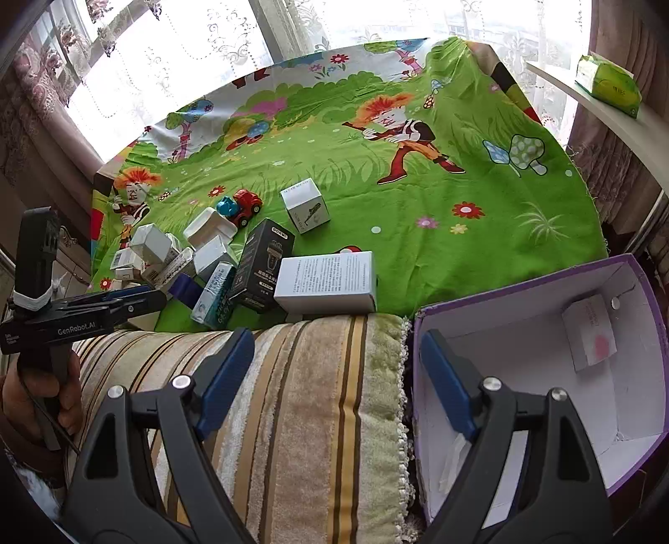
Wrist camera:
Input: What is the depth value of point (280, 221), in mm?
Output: Approx. 323 millimetres.
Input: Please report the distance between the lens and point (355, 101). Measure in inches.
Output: Approx. 17.9 inches.
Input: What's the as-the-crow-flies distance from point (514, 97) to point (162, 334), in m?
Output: Approx. 0.542 metres.
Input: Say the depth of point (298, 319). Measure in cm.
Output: Approx. 23.7 centimetres.
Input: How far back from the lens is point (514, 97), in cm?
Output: Approx. 24.3 centimetres.
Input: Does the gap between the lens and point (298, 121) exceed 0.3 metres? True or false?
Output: True.
